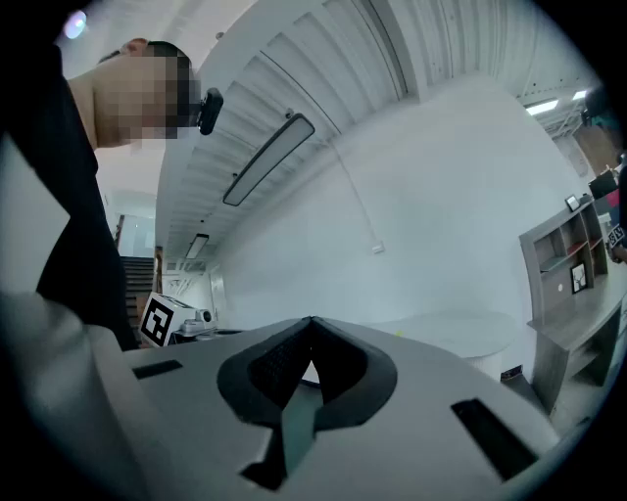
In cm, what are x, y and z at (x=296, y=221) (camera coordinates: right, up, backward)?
(-19.6, 28.1, -162.9)

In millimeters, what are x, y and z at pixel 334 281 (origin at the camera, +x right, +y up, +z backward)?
(184, -309, -1291)

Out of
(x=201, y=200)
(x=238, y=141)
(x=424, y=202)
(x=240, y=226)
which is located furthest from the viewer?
(x=240, y=226)

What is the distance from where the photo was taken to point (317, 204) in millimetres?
1463

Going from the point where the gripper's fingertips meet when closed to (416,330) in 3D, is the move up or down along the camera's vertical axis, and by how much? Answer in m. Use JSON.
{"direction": "down", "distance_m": 0.426}

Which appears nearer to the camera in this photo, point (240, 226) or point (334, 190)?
point (334, 190)

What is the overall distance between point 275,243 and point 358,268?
3.550ft

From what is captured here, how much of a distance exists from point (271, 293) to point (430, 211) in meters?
1.85

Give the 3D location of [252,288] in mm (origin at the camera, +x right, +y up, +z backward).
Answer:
(-935, -630, -2104)

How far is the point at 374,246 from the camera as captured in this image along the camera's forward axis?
3.524 ft

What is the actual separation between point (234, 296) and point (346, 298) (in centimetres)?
221.2

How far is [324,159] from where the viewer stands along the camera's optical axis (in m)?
1.45

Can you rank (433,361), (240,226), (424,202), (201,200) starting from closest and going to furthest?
(433,361) < (424,202) < (201,200) < (240,226)

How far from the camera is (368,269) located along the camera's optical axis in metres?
1.12

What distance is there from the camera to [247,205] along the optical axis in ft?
7.08

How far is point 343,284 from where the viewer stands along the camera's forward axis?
123.6cm

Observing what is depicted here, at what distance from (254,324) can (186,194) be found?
6.861ft

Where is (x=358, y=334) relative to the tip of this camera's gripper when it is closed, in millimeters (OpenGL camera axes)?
(35, -3, 21)

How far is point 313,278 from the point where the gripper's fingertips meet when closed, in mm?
1346

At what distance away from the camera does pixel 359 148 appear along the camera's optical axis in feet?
3.99

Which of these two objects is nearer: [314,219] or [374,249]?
[374,249]

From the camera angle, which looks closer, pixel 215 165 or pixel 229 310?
pixel 215 165

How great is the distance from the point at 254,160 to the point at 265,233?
104.8 cm

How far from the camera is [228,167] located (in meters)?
1.41

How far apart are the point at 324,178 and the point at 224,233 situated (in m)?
2.36

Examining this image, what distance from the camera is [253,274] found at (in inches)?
82.71

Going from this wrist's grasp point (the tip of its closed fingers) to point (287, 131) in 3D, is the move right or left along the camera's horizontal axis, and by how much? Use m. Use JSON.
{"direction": "left", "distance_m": 0.182}
